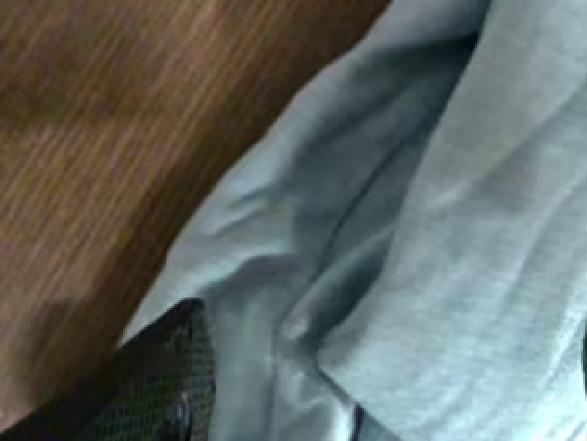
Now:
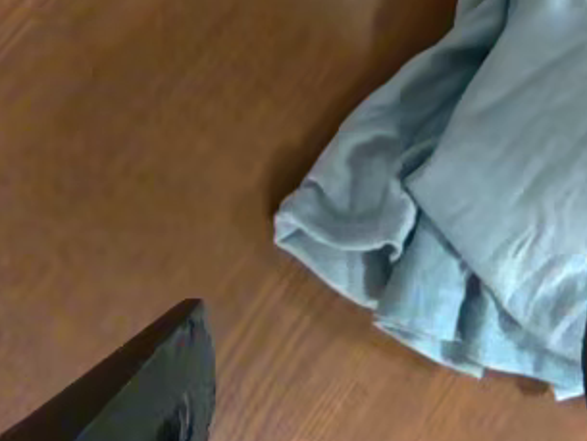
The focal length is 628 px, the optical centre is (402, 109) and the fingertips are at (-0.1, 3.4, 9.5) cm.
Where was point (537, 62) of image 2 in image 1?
[580, 65]
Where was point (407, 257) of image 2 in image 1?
out of view
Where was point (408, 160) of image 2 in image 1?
[324, 303]
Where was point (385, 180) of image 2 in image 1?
[272, 364]
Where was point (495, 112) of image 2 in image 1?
[498, 186]
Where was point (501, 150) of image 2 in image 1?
[517, 271]
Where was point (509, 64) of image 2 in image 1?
[519, 72]
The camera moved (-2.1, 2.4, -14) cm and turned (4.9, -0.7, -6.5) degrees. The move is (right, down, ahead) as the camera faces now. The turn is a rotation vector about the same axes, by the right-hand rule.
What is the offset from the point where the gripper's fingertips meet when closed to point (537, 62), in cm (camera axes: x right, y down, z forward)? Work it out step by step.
Match in image 1: (580, 65)
Lens distortion: small
With the camera's turn undone = (580, 65) rotated by (-4.9, 0.7, 6.5) degrees = (589, 140)
Parallax in y = 140 - 62 = 78 px
Pixels from centre = 140 - 109 = 31 px
Depth = (focal length * move down - pixels from centre * move ahead) / parallax = (628 * 2.4 - 31 * (-14)) / 78 = (1507.2 - (-434)) / 78 = 1941.2 / 78 = 24.9 cm
Right of the camera = (x - centre x) * depth / focal length = (537 - 402) * 24.9 / 628 = 5.4 cm
Down from the camera = (y - centre y) * depth / focal length = (62 - 109) * 24.9 / 628 = -1.9 cm
From the fingertips = (right, down, depth) - fingertips = (5.4, -1.9, 24.9) - (-0.1, 3.4, 9.5) = (5.5, -5.3, 15.4) cm
Would the fingertips close on that exact spot? no
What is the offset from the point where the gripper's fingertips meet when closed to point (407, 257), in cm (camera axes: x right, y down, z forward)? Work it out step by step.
Match in image 1: out of view, so can't triangulate
Depth ≈ 25.5 cm
Right of the camera = (x - centre x) * depth / focal length = (407 - 402) * 25.5 / 628 = 0.2 cm
Down from the camera = (y - centre y) * depth / focal length = (257 - 109) * 25.5 / 628 = 6.0 cm
From the fingertips = (right, down, depth) - fingertips = (0.2, 6.0, 25.5) - (-0.1, 3.4, 9.5) = (0.3, 2.6, 16.0) cm
Would the fingertips close on that exact spot? no
